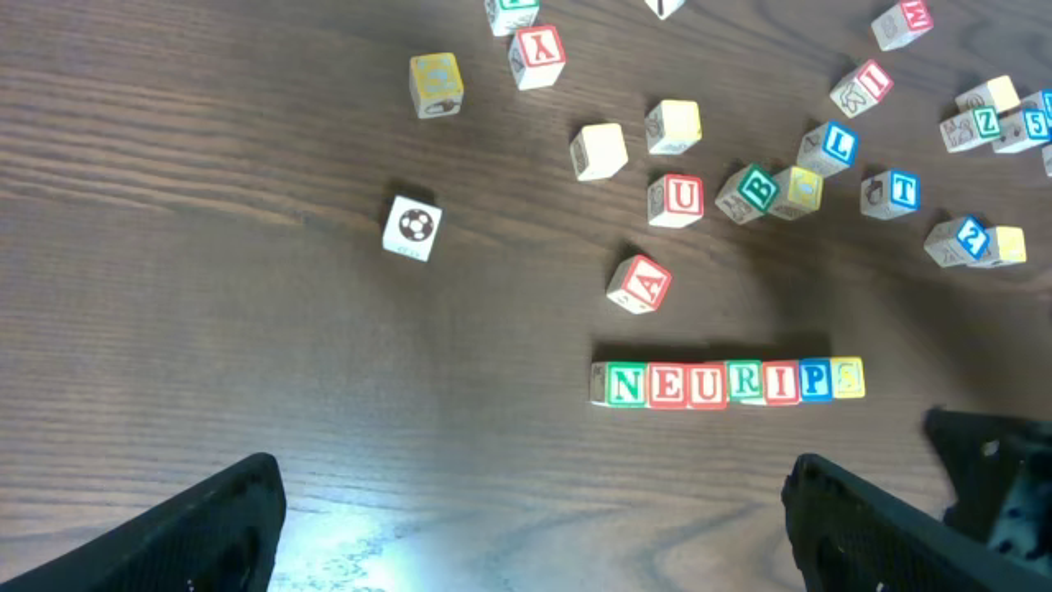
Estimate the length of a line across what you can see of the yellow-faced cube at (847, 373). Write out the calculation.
True size ≈ 3.1 cm
Endpoints: (847, 358), (849, 399)
Apparent size = sqrt((849 - 847)^2 + (399 - 358)^2) = 41 px
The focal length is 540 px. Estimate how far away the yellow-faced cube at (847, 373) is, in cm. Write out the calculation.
Distance = focal length * true size / apparent size = 540 * 3.1 / 41 = 40.8 cm
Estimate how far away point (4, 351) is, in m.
0.301
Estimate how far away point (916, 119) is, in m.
0.499
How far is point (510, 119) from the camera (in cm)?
39.8
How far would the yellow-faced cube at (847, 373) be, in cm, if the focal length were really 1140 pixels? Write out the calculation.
Distance = focal length * true size / apparent size = 1140 * 3.1 / 41 = 86.2 cm
